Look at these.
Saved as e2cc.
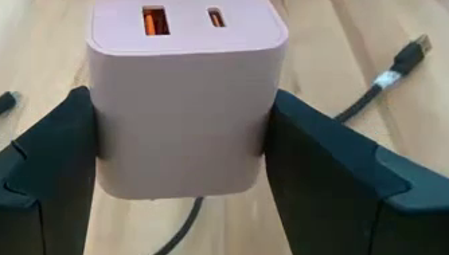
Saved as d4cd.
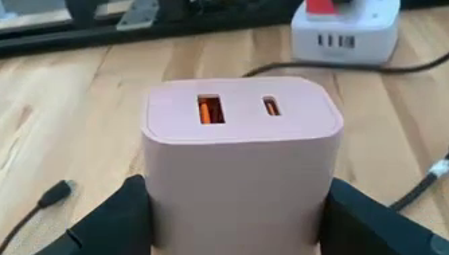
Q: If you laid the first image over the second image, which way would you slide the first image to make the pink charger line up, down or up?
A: Down
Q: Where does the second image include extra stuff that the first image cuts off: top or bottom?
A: Top
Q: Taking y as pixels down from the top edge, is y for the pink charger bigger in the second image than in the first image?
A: Yes
